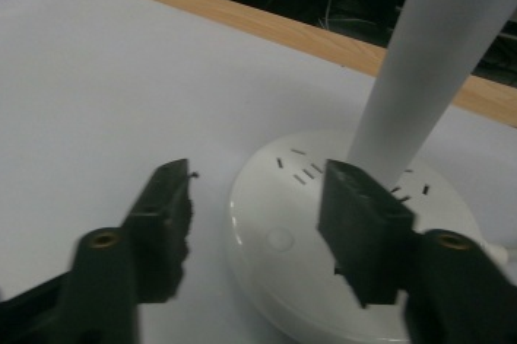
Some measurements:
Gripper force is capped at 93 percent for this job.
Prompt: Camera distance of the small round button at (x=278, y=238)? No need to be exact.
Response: approx. 140 millimeters

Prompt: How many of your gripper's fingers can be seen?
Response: Two gripper fingers can be seen.

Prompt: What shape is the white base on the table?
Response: The white base is round.

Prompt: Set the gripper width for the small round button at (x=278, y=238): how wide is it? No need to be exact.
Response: approx. 11 millimeters

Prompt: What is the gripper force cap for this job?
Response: 93 percent

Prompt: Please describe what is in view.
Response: Two dark gripper fingers are held above a pale surface, around the edge of a white round base with small dark marks and a pale upright stem.

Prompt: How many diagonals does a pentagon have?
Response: Five diagonals

